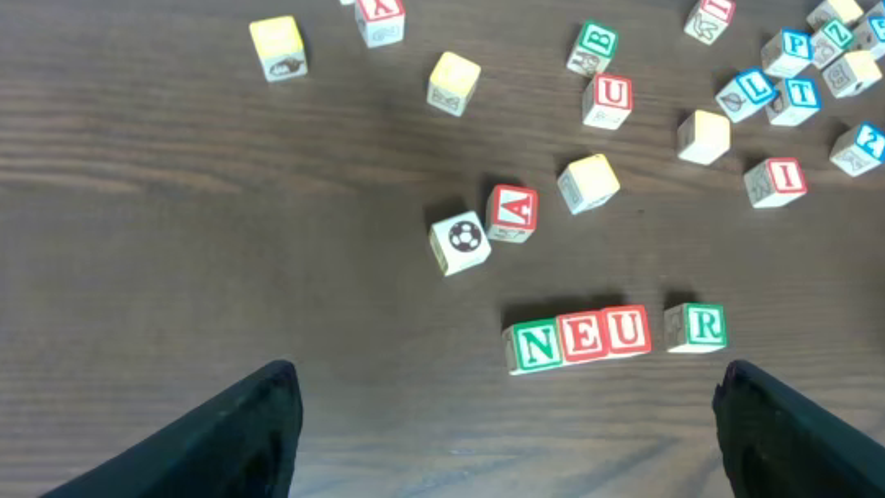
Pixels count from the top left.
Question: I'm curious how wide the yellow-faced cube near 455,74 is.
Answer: 32 millimeters

